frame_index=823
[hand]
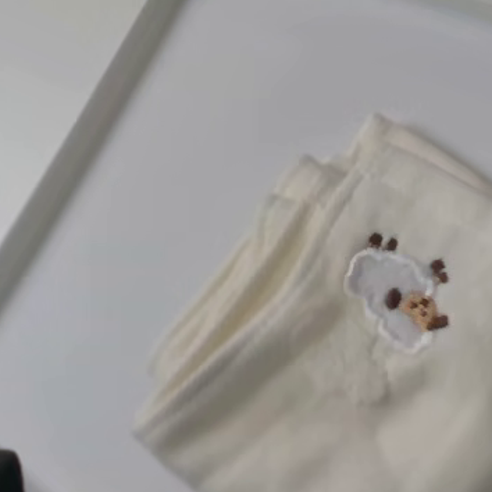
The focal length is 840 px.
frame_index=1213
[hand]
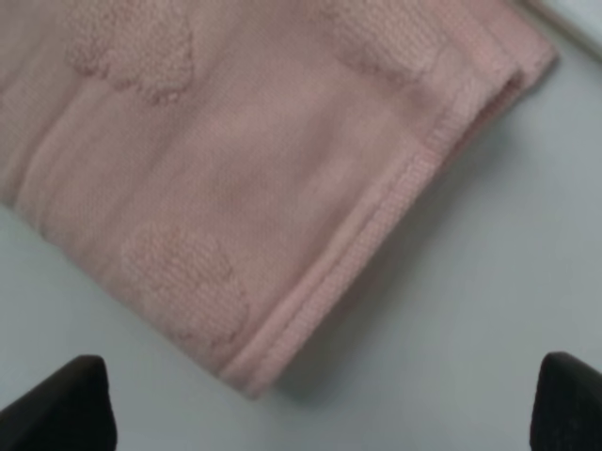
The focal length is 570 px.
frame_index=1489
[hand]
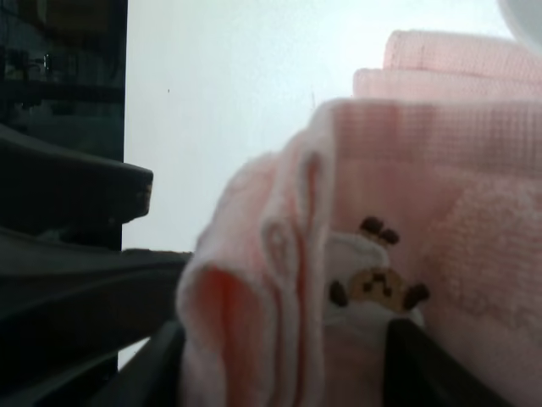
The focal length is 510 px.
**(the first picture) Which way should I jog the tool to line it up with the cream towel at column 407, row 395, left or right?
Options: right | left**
right

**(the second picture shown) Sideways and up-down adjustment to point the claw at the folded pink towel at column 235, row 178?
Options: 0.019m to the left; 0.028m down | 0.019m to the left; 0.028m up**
0.019m to the left; 0.028m up

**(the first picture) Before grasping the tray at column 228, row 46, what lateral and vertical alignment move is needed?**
0.007m to the left; 0.014m up

